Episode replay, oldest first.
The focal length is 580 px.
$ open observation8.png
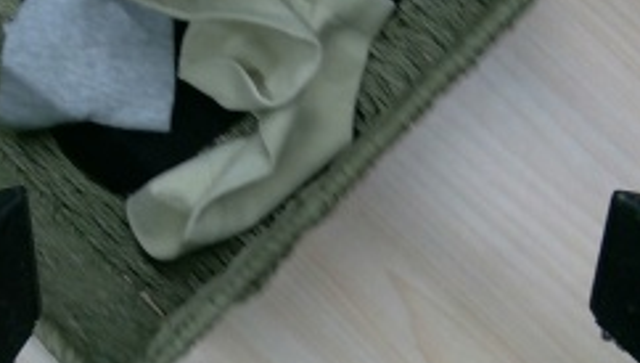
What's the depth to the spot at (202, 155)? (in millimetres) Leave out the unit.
263

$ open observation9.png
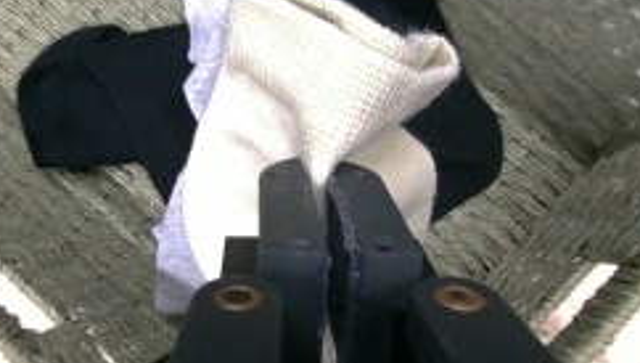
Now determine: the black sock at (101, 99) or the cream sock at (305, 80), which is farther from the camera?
black sock

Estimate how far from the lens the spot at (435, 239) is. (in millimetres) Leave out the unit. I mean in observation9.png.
313

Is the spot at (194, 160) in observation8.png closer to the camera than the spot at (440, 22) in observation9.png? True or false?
true

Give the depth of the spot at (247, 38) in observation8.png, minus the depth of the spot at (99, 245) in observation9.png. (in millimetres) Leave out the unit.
-69

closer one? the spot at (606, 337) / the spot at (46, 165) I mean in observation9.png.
spot at (606, 337)

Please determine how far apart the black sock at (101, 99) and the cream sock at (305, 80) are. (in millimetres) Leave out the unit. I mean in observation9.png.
209

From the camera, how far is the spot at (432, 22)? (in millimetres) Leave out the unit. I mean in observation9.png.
307

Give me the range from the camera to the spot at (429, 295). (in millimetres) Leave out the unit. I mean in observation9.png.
77

